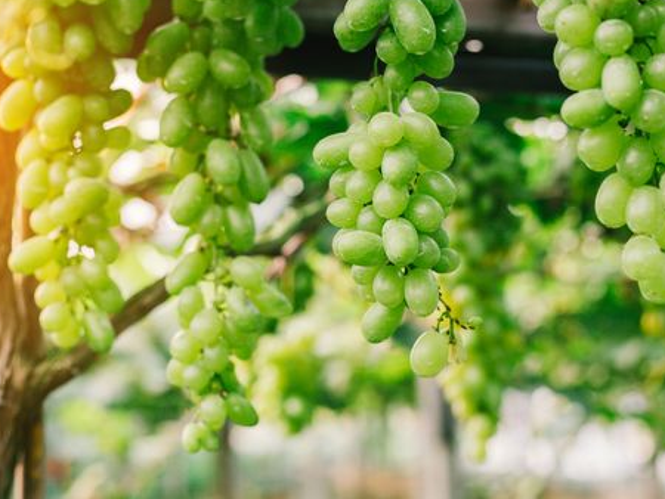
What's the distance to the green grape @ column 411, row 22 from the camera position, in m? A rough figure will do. Roughly 0.58 m.
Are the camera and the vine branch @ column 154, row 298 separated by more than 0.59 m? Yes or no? Yes.
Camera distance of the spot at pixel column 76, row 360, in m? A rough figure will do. Roughly 0.76 m.
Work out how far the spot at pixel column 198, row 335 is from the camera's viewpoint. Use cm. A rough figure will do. Roughly 67 cm.
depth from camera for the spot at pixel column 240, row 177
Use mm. Roughly 692 mm.
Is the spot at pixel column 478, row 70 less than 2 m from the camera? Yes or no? Yes.
